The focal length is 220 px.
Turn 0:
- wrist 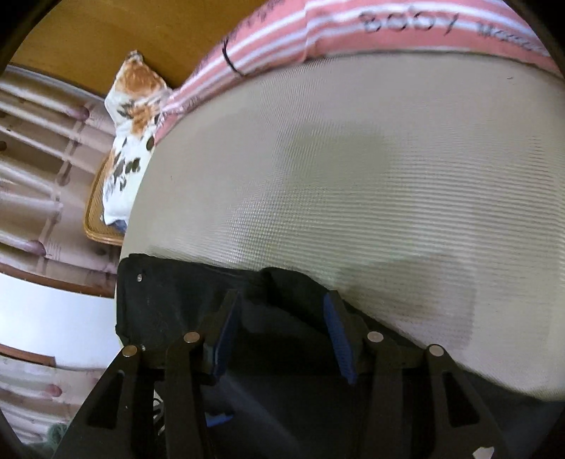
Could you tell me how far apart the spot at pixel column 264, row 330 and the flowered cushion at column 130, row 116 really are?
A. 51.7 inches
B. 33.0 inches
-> B. 33.0 inches
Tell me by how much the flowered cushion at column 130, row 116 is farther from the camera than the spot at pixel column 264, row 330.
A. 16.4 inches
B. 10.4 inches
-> A. 16.4 inches
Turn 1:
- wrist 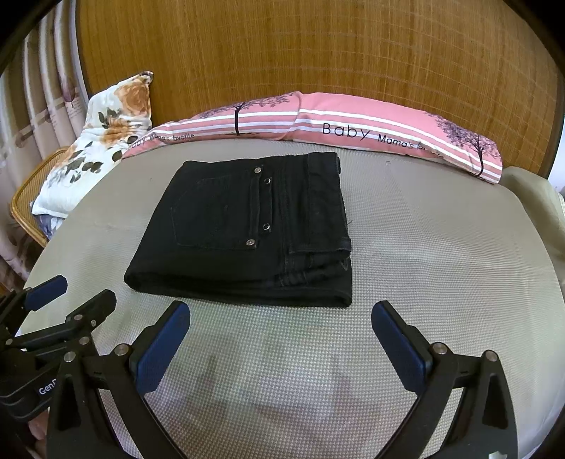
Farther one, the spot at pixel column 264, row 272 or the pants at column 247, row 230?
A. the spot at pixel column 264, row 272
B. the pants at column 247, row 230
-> B. the pants at column 247, row 230
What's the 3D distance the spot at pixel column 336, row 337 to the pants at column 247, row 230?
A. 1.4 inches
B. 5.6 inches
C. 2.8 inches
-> B. 5.6 inches
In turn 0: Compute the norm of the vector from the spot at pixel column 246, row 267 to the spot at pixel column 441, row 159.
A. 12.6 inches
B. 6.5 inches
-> B. 6.5 inches
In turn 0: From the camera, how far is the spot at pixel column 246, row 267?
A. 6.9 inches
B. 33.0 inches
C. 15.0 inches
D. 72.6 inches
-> A. 6.9 inches
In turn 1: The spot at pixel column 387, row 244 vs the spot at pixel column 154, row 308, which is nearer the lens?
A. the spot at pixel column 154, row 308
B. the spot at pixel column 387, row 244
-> A. the spot at pixel column 154, row 308
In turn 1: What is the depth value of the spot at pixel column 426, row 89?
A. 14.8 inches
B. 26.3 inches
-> A. 14.8 inches
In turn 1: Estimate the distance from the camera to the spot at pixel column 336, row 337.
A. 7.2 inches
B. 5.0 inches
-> A. 7.2 inches
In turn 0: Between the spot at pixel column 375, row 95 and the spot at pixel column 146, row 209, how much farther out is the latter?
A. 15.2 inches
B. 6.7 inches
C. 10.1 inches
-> C. 10.1 inches
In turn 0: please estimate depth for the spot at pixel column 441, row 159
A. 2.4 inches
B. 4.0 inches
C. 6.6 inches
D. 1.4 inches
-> B. 4.0 inches
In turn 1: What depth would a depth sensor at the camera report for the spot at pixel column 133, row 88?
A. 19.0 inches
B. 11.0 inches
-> A. 19.0 inches
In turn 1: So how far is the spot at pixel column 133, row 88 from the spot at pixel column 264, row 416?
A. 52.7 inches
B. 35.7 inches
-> B. 35.7 inches
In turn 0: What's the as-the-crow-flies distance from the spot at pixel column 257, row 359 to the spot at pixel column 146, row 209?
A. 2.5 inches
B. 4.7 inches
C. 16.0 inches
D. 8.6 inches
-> C. 16.0 inches
